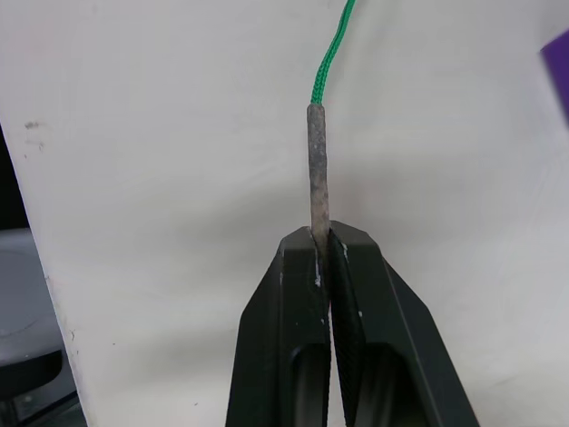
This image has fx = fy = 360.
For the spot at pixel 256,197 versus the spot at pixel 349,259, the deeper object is the spot at pixel 256,197.
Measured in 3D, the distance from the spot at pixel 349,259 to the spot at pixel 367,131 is 0.054 m.
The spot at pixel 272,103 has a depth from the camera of 0.113 m.
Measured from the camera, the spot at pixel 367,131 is 0.113 m away.
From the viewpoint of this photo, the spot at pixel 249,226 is 0.111 m away.
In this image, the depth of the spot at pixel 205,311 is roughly 0.110 m.
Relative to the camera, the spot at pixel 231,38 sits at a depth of 0.115 m.
